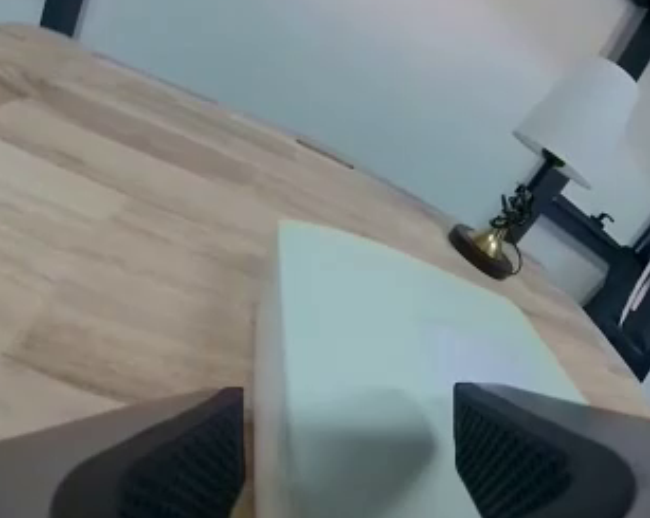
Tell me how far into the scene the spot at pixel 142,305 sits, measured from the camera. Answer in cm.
Around 16.5 centimeters.
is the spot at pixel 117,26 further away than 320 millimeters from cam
Yep.
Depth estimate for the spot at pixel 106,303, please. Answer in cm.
Around 15.4 centimeters.
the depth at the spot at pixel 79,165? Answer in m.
Around 0.219 meters.
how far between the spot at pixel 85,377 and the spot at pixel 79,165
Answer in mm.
Around 183 millimeters.
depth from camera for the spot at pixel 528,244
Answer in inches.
Around 44.0 inches.
